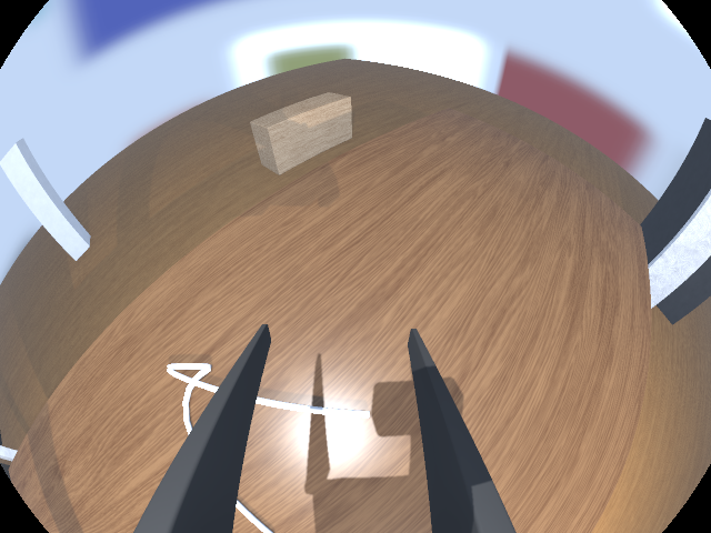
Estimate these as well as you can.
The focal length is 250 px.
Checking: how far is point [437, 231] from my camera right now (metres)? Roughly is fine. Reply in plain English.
The camera sees point [437, 231] at a depth of 0.3 m.
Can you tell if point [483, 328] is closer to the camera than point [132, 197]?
Yes.
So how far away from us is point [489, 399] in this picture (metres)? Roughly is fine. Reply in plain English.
From the viewpoint of this photo, point [489, 399] is 0.2 m away.
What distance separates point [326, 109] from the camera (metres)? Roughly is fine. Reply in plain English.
From the lens, point [326, 109] is about 1.4 m away.
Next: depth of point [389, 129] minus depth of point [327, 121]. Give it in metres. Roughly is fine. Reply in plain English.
Compared with point [327, 121], point [389, 129] is farther from the lens by 0.4 m.
